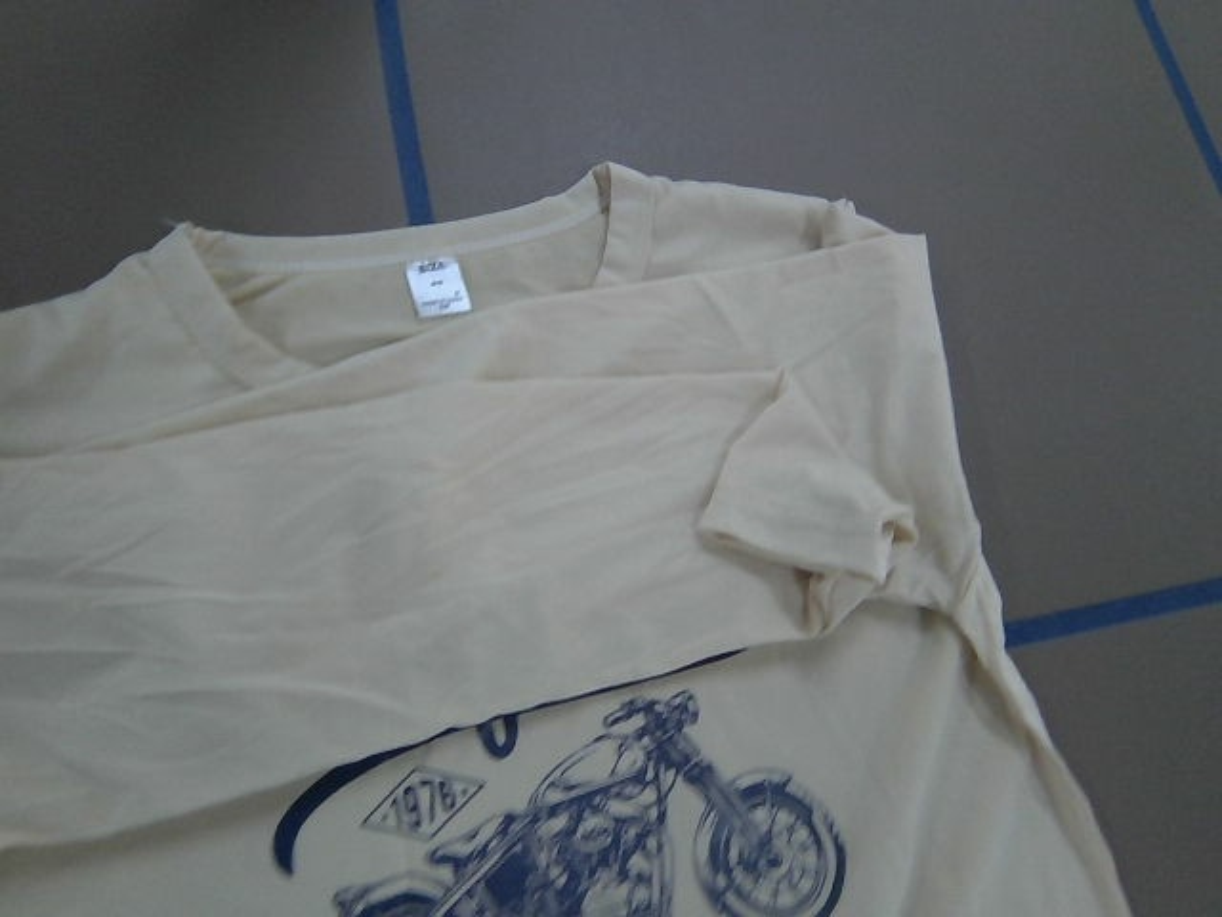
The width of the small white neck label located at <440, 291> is 0.020 meters.
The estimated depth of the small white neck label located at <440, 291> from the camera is 0.350 meters.
